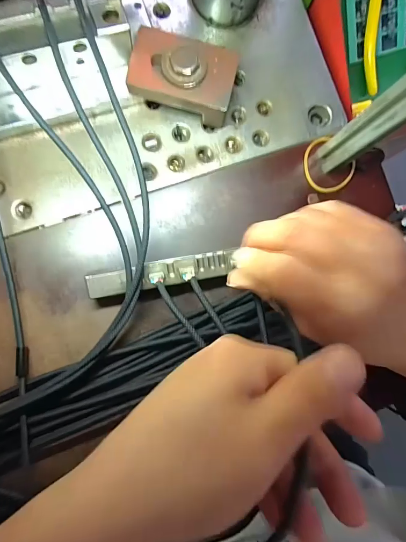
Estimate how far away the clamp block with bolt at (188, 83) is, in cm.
23.7
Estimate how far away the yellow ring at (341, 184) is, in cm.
26.7
